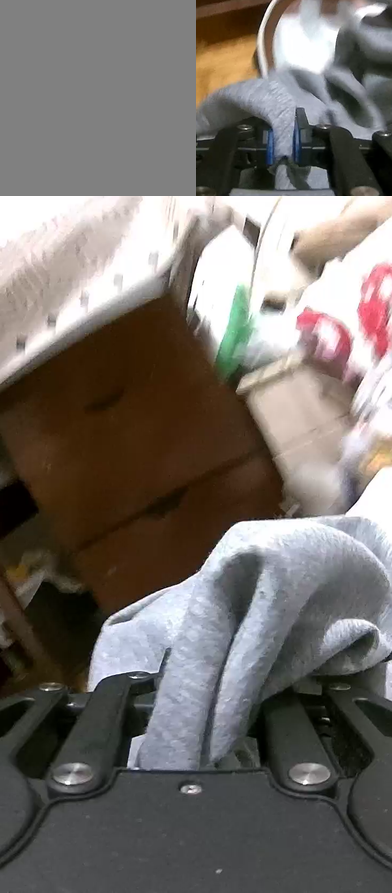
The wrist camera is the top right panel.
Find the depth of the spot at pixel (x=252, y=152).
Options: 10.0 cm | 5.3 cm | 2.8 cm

10.0 cm

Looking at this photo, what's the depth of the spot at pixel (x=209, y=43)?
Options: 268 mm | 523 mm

523 mm

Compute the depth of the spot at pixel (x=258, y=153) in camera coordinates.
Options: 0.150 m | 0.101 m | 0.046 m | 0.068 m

0.101 m

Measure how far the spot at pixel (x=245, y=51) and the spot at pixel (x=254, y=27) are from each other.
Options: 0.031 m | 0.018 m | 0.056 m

0.056 m

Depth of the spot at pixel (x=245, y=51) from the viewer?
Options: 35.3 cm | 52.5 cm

52.5 cm

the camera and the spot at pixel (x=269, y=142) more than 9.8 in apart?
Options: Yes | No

No

